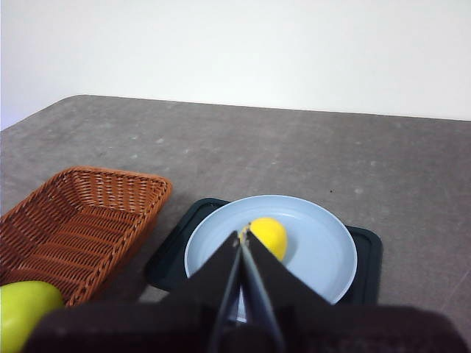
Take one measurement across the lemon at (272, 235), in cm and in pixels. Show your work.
Physical span ~ 4.8 cm
Edges: (253, 220), (286, 246)
Span in pixels = sqrt((286 - 253)**2 + (246 - 220)**2) = 42 px
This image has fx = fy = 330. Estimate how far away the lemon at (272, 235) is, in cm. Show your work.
Depth = focal length * physical span / span in pixels = 330 * 4.8 / 42 = 37.7 cm
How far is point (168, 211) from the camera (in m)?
0.506
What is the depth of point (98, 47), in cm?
86.7
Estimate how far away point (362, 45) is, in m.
0.647
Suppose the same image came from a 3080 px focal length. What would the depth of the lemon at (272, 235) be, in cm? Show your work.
Depth = focal length * physical span / span in pixels = 3080 * 4.8 / 42 = 352.0 cm
